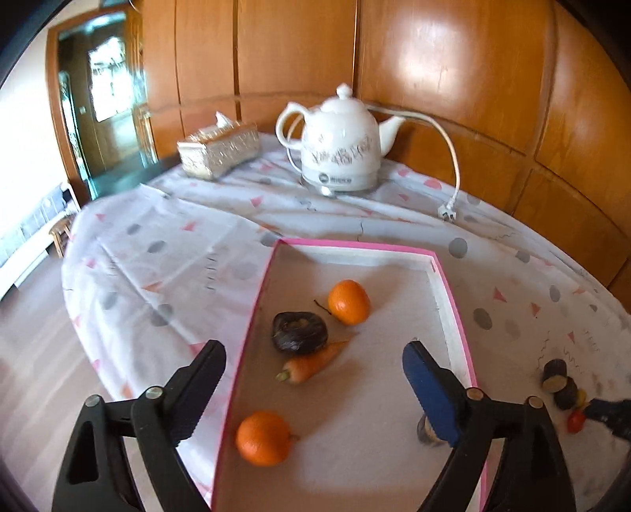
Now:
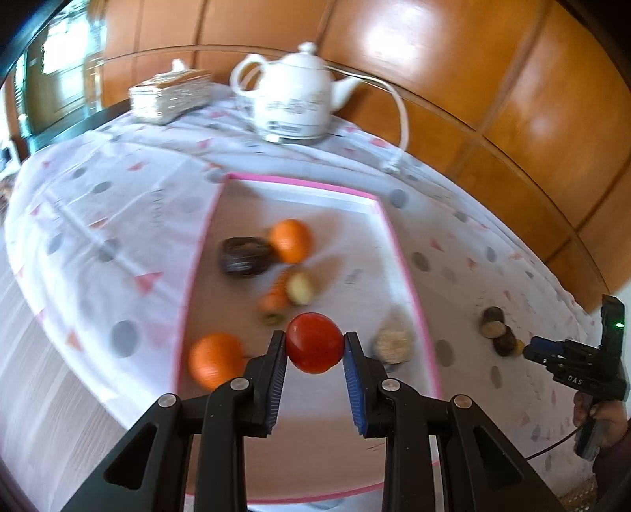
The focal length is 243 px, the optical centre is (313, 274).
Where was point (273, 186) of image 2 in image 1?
[327, 250]
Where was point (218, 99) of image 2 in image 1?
[267, 150]
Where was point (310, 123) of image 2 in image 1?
[360, 172]
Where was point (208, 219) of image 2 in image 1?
[259, 293]
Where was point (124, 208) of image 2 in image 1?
[177, 272]
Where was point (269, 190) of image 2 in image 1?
[323, 253]
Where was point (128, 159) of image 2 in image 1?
[182, 218]
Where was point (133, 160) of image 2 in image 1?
[186, 220]
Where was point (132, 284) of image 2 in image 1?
[185, 352]
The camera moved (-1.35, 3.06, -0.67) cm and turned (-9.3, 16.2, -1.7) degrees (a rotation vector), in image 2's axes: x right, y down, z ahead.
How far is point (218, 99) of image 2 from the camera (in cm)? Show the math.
Same point in image 1: (267, 150)
Lens distortion: too large to triangulate
Estimated depth ≈ 45.9 cm
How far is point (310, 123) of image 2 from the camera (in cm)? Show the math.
Same point in image 1: (360, 172)
Lens distortion: too large to triangulate
Estimated depth ≈ 36.3 cm
